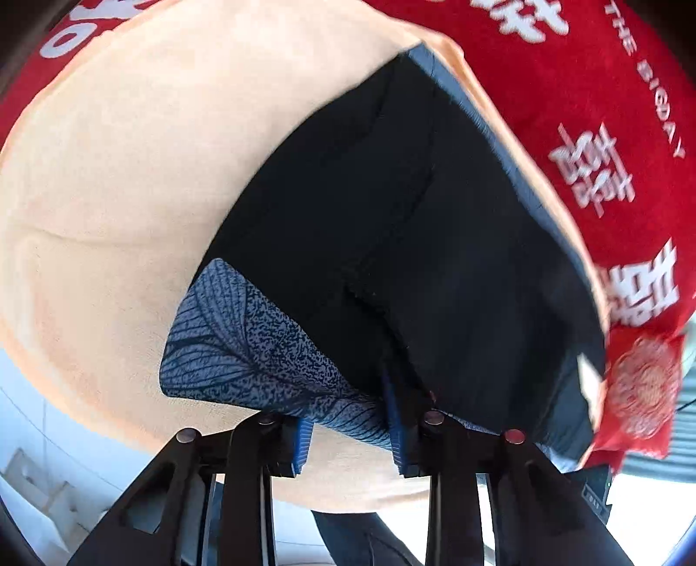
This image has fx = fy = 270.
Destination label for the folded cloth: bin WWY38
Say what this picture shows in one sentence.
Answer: The picture shows a gripper at a folded black and blue patterned cloth on a light surface, with red decorated fabric nearby.
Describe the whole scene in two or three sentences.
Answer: A black gripper reaches toward a dark piece of fabric with a blue patterned side, which lies on a round, pale peach surface. Red fabric items with white Chinese characters sit along the upper right. A pale floor shows at the lower left.
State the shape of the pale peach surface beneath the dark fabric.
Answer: The pale peach surface is round.
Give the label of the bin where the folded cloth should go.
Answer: The folded cloth should go to bin WWY38.
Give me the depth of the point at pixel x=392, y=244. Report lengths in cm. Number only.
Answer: 14.6
